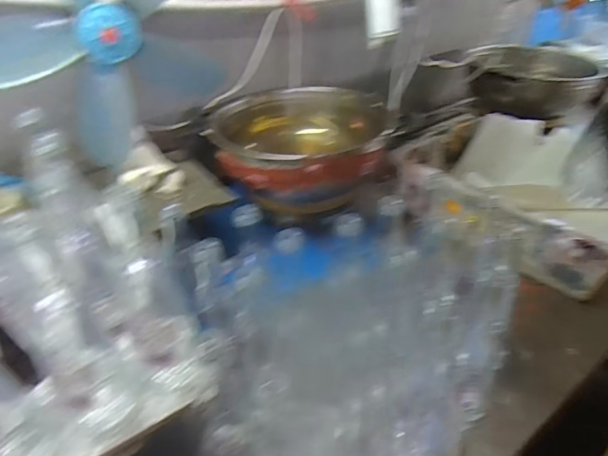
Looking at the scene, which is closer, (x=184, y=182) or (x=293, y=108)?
(x=184, y=182)

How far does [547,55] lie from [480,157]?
433 millimetres

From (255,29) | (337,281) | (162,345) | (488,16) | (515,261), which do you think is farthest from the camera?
(488,16)

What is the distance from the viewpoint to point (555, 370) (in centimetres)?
56.2

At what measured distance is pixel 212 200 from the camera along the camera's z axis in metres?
0.705

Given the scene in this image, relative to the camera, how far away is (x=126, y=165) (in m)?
0.726

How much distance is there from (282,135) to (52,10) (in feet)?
1.379

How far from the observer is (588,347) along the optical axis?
0.598 m

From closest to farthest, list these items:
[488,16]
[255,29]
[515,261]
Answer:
[515,261] < [255,29] < [488,16]

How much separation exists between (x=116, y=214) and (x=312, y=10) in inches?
22.78

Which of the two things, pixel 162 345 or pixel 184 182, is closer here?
pixel 162 345

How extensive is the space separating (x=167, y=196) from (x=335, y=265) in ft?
1.074

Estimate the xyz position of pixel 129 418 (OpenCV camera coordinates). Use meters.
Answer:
(-0.166, 0.181, 0.405)

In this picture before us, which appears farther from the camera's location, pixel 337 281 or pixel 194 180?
pixel 194 180

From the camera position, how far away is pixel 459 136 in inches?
36.50

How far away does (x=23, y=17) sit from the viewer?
620 mm

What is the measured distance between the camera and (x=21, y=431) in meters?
0.351

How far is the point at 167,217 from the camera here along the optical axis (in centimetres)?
53.1

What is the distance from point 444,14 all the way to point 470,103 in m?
0.259

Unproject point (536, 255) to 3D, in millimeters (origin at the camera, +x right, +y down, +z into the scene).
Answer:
(363, 43, 669)

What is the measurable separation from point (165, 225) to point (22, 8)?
1.296 ft

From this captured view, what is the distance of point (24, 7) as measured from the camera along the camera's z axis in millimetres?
611

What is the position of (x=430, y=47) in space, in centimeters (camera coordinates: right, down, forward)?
(34.8, -49.6, 117.5)
